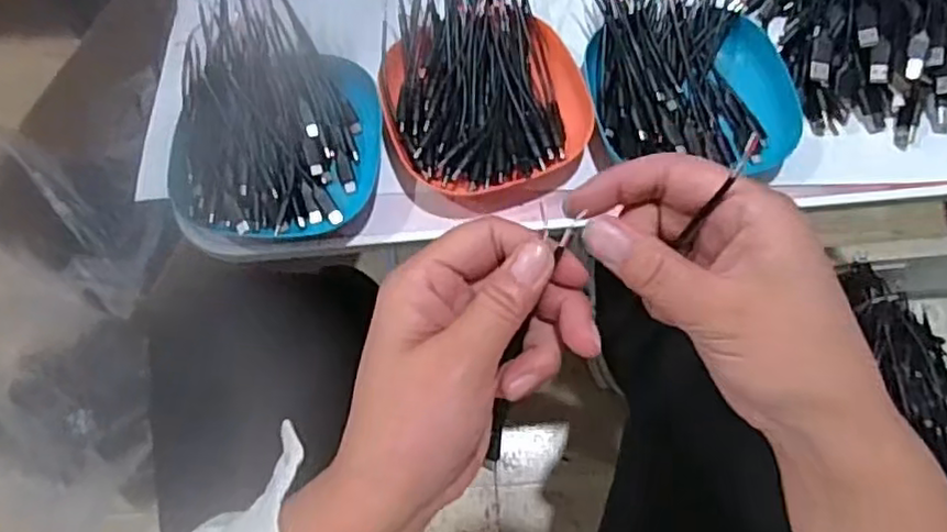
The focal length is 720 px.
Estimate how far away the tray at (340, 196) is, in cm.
50.4
